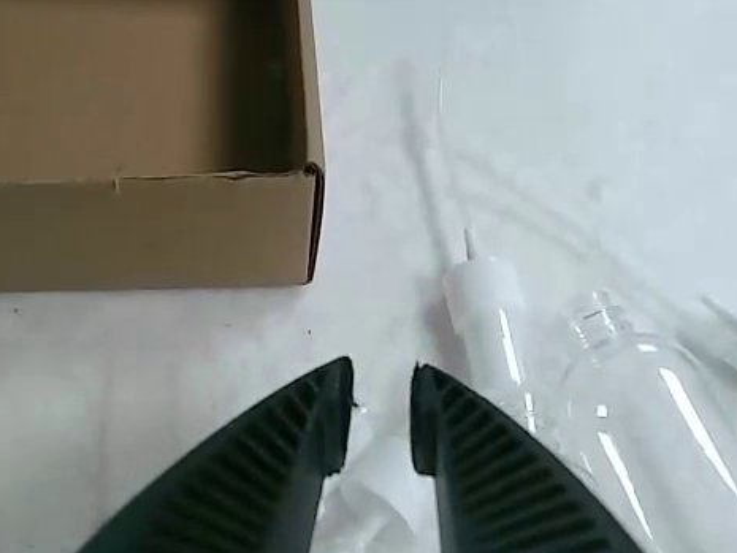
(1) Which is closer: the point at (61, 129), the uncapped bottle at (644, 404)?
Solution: uncapped bottle at (644, 404)
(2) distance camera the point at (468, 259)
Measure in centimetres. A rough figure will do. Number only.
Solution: 24
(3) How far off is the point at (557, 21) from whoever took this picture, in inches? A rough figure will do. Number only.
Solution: 12
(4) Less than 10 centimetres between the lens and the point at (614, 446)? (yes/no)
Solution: no
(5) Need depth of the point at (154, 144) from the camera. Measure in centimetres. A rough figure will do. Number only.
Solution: 25
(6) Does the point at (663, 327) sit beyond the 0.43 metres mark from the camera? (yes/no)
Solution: no
